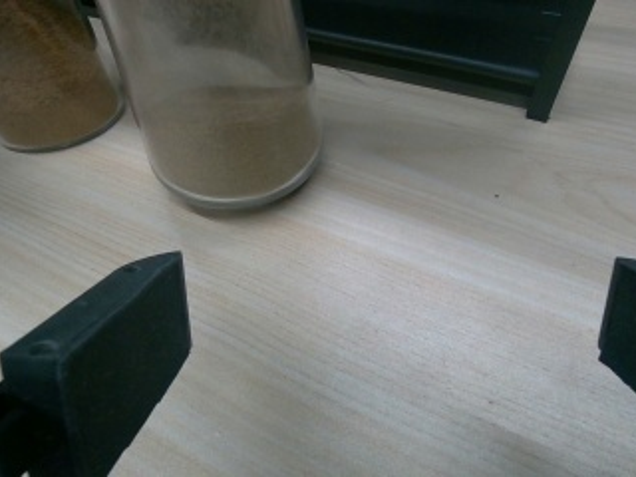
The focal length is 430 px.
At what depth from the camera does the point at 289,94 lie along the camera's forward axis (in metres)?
0.211

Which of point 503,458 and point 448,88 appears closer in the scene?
point 503,458

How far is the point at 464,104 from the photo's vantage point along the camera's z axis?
1.003 ft

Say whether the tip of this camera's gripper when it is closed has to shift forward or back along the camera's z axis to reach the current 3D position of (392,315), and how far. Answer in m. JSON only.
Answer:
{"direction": "forward", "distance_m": 0.079}

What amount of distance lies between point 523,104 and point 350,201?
0.511ft

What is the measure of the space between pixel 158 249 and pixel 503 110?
0.803ft

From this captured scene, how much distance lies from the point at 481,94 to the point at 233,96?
0.196 meters

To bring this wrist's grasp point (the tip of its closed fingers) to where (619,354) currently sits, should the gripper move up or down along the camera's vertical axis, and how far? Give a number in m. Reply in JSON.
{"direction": "down", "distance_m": 0.018}

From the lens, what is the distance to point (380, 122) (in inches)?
11.60

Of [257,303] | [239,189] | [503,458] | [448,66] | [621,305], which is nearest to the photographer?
[621,305]

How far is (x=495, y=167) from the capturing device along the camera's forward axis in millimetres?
255

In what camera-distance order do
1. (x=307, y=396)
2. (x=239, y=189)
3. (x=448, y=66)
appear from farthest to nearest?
(x=448, y=66)
(x=239, y=189)
(x=307, y=396)

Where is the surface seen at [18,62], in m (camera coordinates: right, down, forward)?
(-0.168, -0.099, 0.257)

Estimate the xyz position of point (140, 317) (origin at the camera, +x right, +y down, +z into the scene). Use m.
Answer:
(-0.029, 0.013, 0.074)

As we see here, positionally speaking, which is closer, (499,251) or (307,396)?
(307,396)

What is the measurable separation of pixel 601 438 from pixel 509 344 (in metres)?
0.045

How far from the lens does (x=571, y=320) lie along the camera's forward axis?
7.16 inches

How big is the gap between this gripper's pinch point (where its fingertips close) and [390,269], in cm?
9.9

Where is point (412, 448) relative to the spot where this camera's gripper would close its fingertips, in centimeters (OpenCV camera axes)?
(1.6, 6.9, 4.1)

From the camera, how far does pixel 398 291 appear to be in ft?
0.653

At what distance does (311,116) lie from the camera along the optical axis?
0.770 ft

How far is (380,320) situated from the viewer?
18.9 centimetres

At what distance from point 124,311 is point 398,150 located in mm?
229

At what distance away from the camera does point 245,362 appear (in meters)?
0.180

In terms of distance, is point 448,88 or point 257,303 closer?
point 257,303

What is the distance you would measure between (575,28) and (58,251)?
1.018 feet

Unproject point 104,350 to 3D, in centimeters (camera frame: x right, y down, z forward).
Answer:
(-3.1, 1.6, 6.5)
